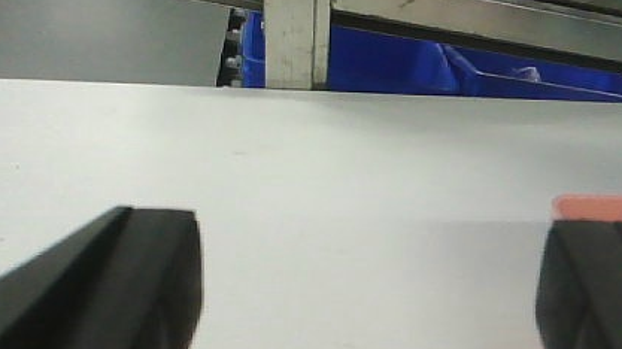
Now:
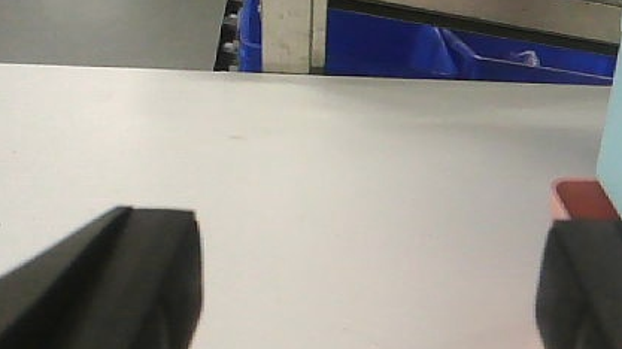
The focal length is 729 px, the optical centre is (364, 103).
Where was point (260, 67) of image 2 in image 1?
[262, 83]
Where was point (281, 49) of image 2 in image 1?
[284, 65]
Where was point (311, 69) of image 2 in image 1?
[313, 85]
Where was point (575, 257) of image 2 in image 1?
on the gripper
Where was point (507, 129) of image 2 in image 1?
[509, 145]
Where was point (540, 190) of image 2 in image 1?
[541, 205]
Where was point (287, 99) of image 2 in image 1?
[289, 115]
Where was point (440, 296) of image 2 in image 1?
[442, 312]
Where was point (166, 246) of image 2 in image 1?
on the gripper
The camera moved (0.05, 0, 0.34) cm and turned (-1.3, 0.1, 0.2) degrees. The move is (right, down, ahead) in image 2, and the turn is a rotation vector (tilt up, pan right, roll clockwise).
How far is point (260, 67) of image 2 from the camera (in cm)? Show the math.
In image 1: (262, 83)
Lens distortion: small
Without the rotation = (262, 83) rotated by (1.3, -0.1, -0.2) degrees = (261, 67)
Parallax in x = 261 - 260 = 1 px, too small to triangulate
Depth ≈ 71.3 cm
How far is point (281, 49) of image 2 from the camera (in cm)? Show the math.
In image 1: (284, 65)
Lens distortion: small
Without the rotation = (284, 65) rotated by (1.3, -0.1, -0.2) degrees = (282, 49)
Parallax in x = 282 - 281 = 1 px, too small to triangulate
Depth ≈ 68.8 cm
